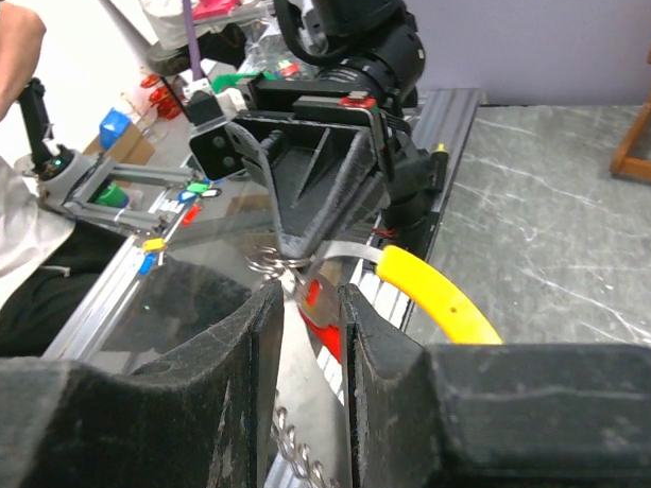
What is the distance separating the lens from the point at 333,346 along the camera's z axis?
0.183 metres

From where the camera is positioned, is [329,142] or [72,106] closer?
[329,142]

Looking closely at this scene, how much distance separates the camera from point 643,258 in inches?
18.83

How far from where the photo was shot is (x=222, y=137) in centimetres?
29.7

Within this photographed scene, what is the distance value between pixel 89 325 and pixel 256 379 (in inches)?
29.98

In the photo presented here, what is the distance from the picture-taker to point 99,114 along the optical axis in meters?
2.466

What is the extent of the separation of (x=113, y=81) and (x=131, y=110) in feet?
0.641

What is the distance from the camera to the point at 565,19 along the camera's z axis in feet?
1.908

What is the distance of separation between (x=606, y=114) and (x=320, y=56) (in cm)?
54.6

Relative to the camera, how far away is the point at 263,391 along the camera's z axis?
0.108 m

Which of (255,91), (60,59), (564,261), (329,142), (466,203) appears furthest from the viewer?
(60,59)

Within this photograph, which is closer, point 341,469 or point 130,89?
point 341,469

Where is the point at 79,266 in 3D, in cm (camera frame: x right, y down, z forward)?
(-54.4, 5.0, 91.8)

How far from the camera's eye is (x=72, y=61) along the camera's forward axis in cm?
231.6

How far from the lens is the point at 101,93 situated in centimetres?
247.2

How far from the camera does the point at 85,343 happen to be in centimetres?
71.4

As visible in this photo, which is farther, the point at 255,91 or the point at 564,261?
the point at 564,261

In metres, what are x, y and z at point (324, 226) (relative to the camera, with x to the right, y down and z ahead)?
(0.000, -0.008, 0.199)

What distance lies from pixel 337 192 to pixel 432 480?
171mm

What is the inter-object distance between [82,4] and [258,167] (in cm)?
280.5

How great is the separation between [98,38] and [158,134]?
62.7 centimetres

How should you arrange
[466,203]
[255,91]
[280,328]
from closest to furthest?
1. [280,328]
2. [255,91]
3. [466,203]

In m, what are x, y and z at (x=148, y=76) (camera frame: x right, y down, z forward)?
(-1.171, -1.104, 2.727)
